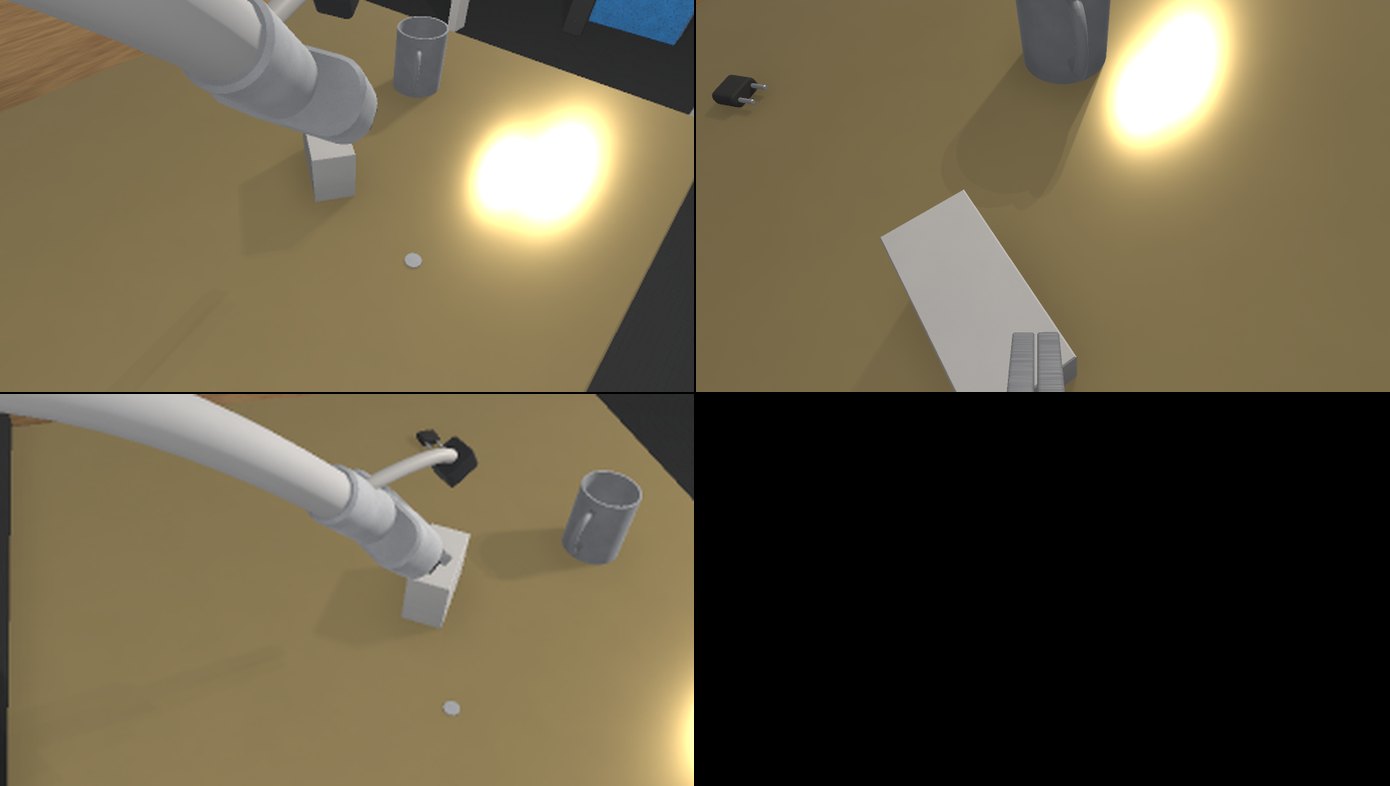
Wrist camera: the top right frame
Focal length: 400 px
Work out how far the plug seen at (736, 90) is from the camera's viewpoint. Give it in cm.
36.5cm

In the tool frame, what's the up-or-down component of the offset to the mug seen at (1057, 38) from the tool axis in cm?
up: 13.1cm

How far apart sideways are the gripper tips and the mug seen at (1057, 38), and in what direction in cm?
right: 1.8cm

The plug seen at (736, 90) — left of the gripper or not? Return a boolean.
true

